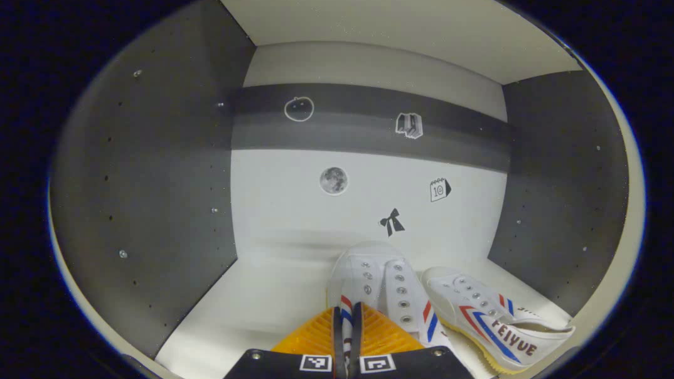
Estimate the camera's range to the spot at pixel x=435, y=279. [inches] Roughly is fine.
9in
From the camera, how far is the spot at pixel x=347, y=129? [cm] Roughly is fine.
30cm
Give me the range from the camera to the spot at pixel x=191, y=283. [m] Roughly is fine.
0.18m
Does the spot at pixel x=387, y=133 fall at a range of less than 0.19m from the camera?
no
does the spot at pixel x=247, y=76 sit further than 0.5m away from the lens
no
